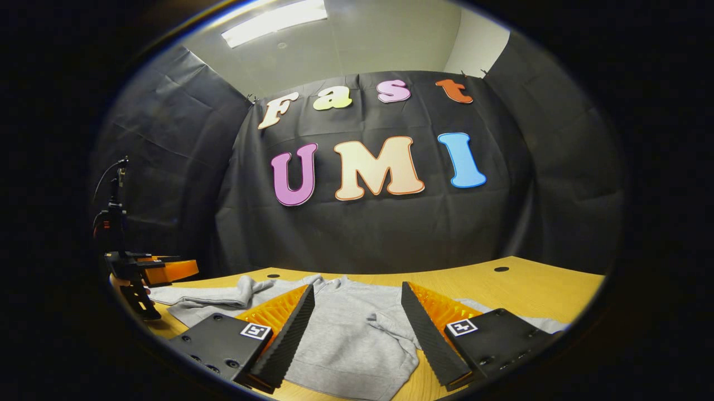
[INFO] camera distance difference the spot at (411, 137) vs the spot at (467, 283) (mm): 355
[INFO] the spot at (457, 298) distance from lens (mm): 331
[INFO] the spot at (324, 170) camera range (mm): 814
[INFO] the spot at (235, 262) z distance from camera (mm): 822
